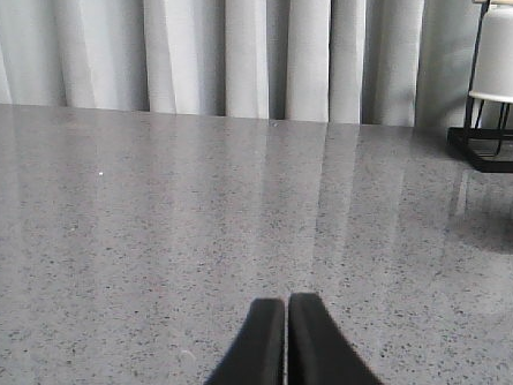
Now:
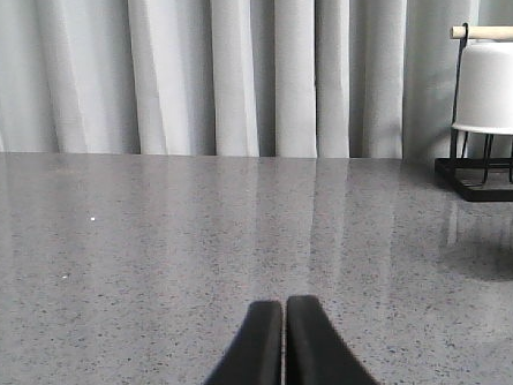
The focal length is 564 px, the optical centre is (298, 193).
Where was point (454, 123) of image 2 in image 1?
[471, 91]
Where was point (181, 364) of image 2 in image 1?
[188, 319]
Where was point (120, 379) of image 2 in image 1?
[127, 331]
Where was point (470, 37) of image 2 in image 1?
[492, 2]
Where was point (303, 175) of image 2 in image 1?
[313, 139]
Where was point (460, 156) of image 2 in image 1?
[474, 126]
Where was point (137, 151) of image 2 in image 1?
[146, 108]
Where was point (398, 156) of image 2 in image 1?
[410, 124]
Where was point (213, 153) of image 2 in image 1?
[223, 114]
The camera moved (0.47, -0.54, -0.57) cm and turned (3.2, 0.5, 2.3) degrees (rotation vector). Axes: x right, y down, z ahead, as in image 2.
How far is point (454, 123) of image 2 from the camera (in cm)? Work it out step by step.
In image 1: (471, 91)
Lens distortion: small
Corrected for the turn = (471, 91) rotated by (-3.2, -0.5, -2.3) degrees = (461, 117)
Parallax in x = 461 - 454 = 7 px, too small to triangulate
Estimated depth ~ 61.2 cm
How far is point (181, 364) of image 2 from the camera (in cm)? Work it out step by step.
In image 1: (188, 319)
Lens distortion: small
Corrected for the turn = (188, 319) rotated by (-3.2, -0.5, -2.3) degrees = (187, 357)
Parallax in y = 357 - 364 = -7 px, too small to triangulate
Estimated depth ~ 32.8 cm
